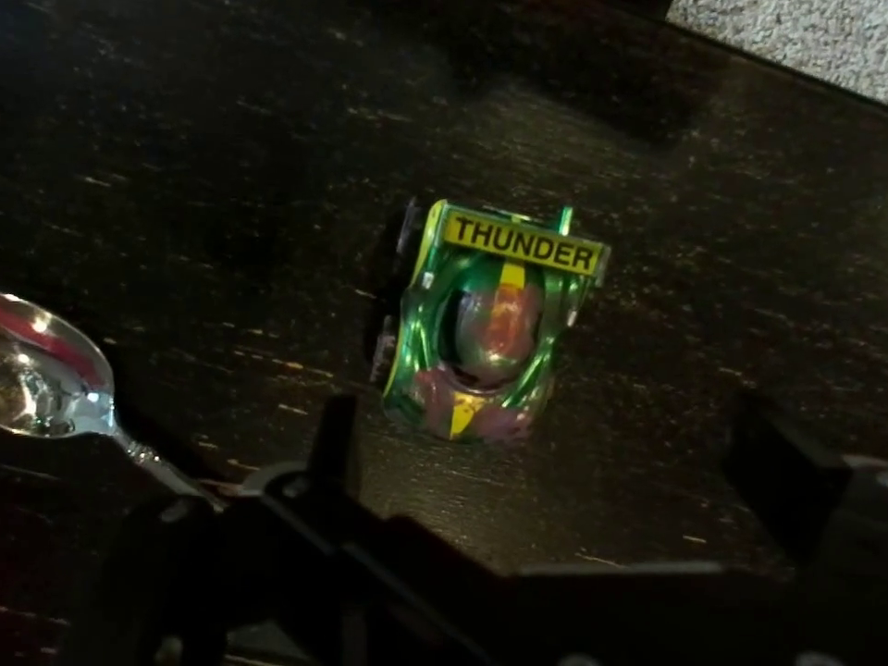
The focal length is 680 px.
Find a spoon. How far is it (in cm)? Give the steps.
Pixel: (6, 361)
Endpoints: (29, 436), (80, 332)
Size in the image = √((80 − 29)² + (436 − 332)²) = 116 px
Actual size ≈ 3.9 cm
Depth = focal length × actual size ÷ size in the image = 680 × 3.9 ÷ 116 = 22.9 cm
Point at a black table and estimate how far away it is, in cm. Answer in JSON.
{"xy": [191, 185], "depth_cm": 23.1}
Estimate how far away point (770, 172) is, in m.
0.247
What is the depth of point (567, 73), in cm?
23.6
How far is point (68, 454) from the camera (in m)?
0.241
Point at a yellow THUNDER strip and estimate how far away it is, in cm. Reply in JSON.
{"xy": [523, 243], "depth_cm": 19.9}
